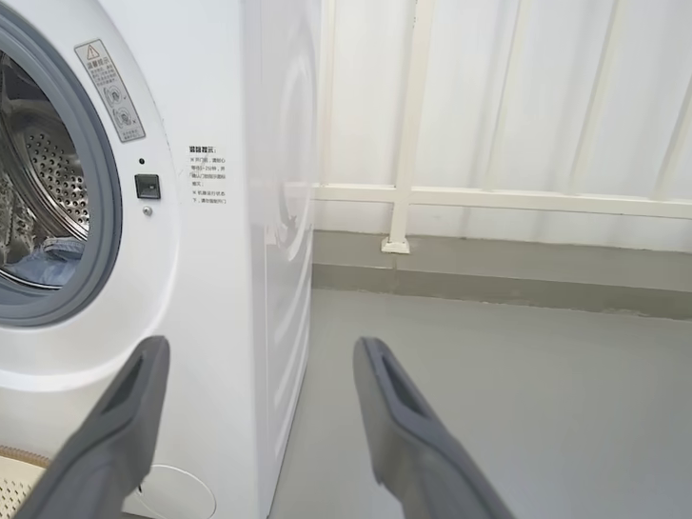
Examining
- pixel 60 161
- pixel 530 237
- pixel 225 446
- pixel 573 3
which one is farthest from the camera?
pixel 530 237

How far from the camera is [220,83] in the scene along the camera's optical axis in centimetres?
32.0

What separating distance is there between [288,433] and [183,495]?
0.230 meters

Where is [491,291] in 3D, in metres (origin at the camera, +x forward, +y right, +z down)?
(1.123, 0.315, 0.073)

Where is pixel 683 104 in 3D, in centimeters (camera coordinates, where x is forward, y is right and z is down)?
(108.3, 67.4, -31.3)

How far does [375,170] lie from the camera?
1.143 m

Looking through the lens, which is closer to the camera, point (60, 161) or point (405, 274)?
point (60, 161)

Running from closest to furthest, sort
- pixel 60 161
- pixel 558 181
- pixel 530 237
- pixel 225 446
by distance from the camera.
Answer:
pixel 225 446, pixel 60 161, pixel 558 181, pixel 530 237

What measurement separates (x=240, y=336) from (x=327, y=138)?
780mm

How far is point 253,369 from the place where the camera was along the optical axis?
42.3 cm

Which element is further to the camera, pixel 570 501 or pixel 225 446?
pixel 570 501

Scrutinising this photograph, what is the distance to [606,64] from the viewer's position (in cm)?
105.3

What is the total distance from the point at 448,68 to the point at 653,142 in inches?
18.07

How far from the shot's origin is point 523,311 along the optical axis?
3.590 feet

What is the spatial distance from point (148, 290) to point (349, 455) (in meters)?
0.426

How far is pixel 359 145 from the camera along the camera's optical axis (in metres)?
1.121

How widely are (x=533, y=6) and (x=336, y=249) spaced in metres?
0.638

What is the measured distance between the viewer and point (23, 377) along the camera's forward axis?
0.466 meters

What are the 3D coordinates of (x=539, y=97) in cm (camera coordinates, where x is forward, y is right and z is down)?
(109.1, 39.9, -34.1)

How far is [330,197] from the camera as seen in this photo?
1112 mm

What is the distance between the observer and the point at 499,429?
30.29 inches

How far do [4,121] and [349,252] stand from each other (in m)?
0.777
